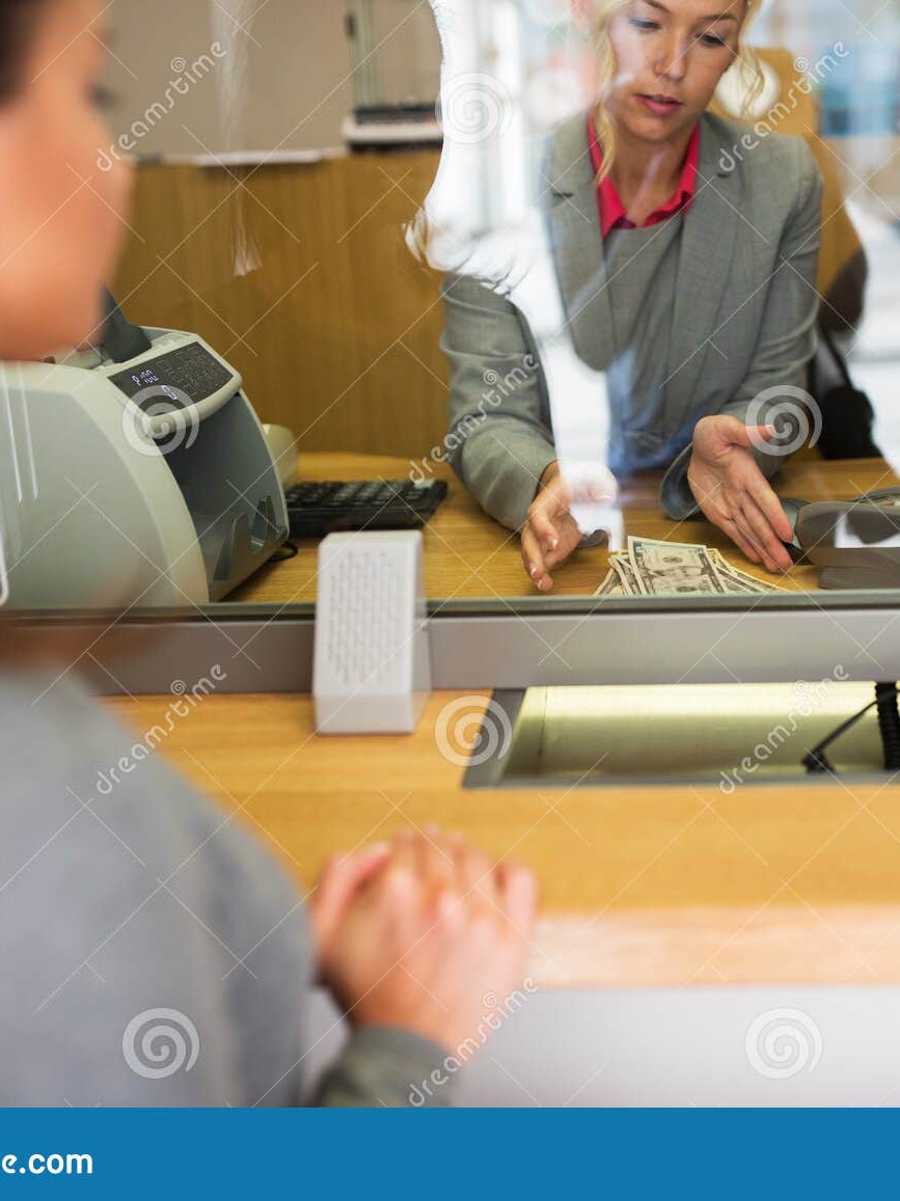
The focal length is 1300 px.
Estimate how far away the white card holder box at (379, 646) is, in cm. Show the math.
Endpoints: (371, 531), (371, 734)
Real size ≈ 19.0 cm
Apparent size = 734 − 531 = 203 px
Distance = focal length × real size ÷ apparent size = 1300 × 19.0 ÷ 203 = 121.7 cm
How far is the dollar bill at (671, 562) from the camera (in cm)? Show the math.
Endpoints: (627, 556), (724, 561)
Real size ≈ 9.8 cm
Apparent size = √((724 − 627)² + (561 − 556)²) = 97 px
Distance = focal length × real size ÷ apparent size = 1300 × 9.8 ÷ 97 = 131.3 cm
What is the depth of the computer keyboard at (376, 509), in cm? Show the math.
Endpoints: (286, 503), (446, 496)
Real size ≈ 16.0 cm
Apparent size = √((446 − 286)² + (503 − 496)²) = 160 px
Distance = focal length × real size ÷ apparent size = 1300 × 16.0 ÷ 160 = 130.0 cm
